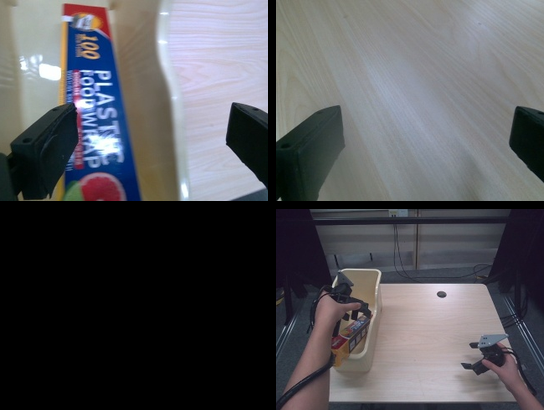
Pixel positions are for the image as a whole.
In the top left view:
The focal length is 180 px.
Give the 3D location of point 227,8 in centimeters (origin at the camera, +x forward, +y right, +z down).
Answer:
(33.2, 17.2, -16.9)

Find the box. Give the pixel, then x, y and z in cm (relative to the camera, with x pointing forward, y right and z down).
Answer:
[96,113], at (14.9, -3.1, 1.1)

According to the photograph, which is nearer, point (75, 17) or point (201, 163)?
point (75, 17)

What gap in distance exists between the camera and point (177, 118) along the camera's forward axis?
0.135 metres

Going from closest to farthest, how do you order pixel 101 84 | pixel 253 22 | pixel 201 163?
pixel 101 84
pixel 201 163
pixel 253 22

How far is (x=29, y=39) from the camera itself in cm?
23.8

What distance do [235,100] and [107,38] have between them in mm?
277

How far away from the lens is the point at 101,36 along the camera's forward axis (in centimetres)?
18.5

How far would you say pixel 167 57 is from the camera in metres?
0.144

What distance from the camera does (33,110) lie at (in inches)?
9.50

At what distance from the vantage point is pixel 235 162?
1.133ft

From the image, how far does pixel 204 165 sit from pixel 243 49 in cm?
23.0

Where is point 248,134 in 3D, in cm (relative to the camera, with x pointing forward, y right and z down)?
(8.2, 5.3, 1.6)

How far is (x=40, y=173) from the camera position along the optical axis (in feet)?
0.213

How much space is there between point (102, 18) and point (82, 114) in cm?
11.4

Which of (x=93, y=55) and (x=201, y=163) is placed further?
(x=201, y=163)

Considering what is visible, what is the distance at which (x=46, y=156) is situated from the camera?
68 mm

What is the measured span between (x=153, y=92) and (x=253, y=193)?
0.355 m

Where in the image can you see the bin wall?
(157, 96)
